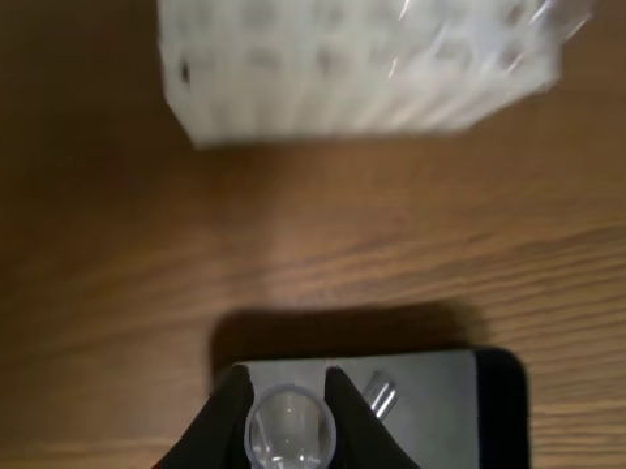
### Along the viewing direction, how far away is pixel (21, 304)?
Options: 0.120 metres | 0.057 metres | 0.027 metres | 0.256 metres
0.256 metres

### I need the actual distance from pixel (454, 64) to pixel (373, 271), not the on-screen one.
Options: 0.097 metres | 0.192 metres | 0.270 metres | 0.137 metres
0.137 metres

### Checking: how far is pixel (372, 391) from my camera right now?
Options: 0.154 metres | 0.280 metres | 0.084 metres
0.280 metres

### How much deeper does pixel (84, 252) sit in the image than pixel (454, 64)?
Options: 0.095 metres | 0.032 metres | 0.055 metres
0.055 metres

### How far is pixel (373, 271) from me, looking through this camera?
Options: 0.547 metres | 0.288 metres
0.288 metres

### At what distance from the camera does pixel (99, 98) appear?
Options: 0.571 metres | 0.268 metres
0.268 metres

